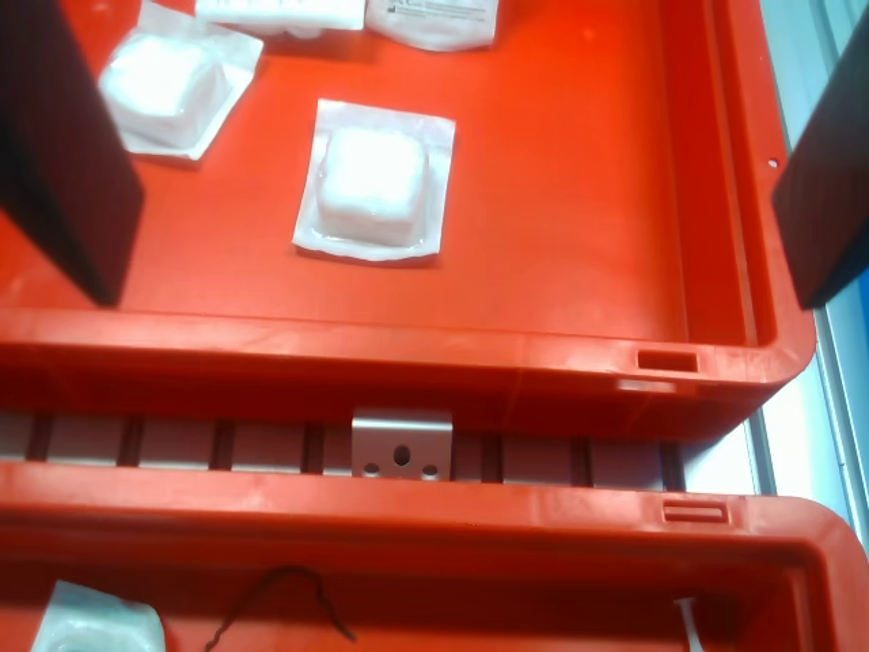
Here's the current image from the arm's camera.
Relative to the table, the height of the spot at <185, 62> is 2.5 cm.
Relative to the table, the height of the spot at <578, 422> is 2.4 cm.
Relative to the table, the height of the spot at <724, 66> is 6.9 cm.
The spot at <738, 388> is 7.1 cm above the table.
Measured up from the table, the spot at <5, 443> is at 0.0 cm.
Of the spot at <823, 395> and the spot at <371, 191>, the spot at <371, 191> is higher.
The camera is 35.7 cm above the table.
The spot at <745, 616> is 1.8 cm above the table.
